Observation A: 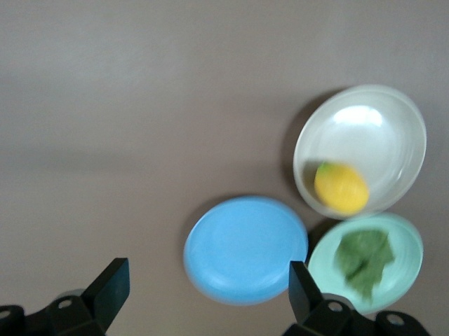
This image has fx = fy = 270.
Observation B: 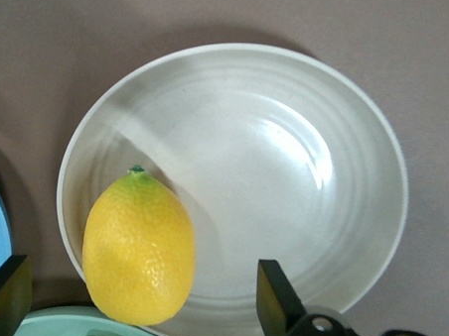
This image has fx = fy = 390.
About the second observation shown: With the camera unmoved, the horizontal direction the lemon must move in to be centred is right.
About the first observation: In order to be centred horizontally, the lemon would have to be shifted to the left.
